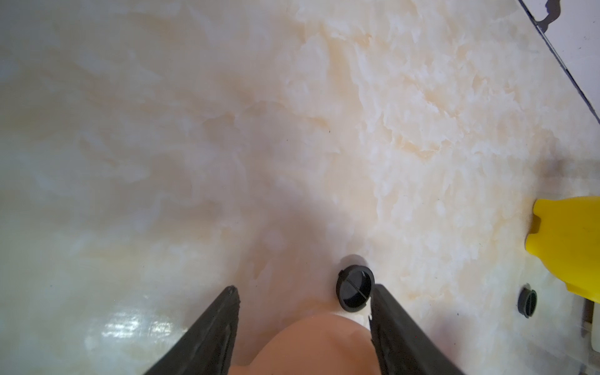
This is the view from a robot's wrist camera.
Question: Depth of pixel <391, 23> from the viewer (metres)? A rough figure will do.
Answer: 0.17

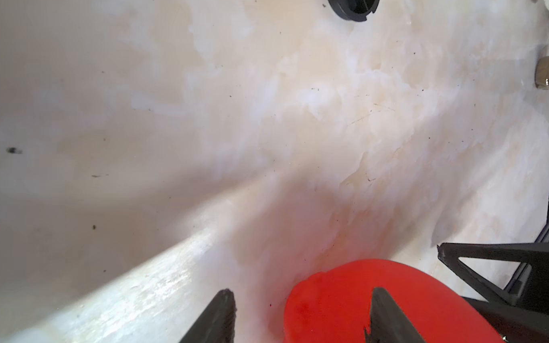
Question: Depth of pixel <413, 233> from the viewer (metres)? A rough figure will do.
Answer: 0.22

